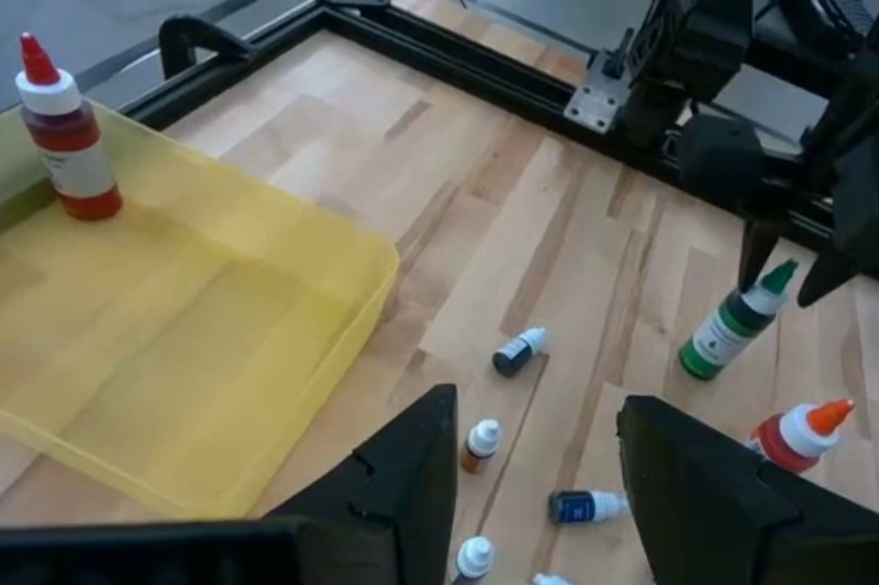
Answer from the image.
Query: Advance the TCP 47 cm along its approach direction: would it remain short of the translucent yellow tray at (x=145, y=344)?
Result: no
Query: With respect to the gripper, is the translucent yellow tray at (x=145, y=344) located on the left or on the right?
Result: left
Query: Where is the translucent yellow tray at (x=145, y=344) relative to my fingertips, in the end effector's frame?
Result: left: 22.4 cm, down: 7.6 cm and forward: 21.2 cm
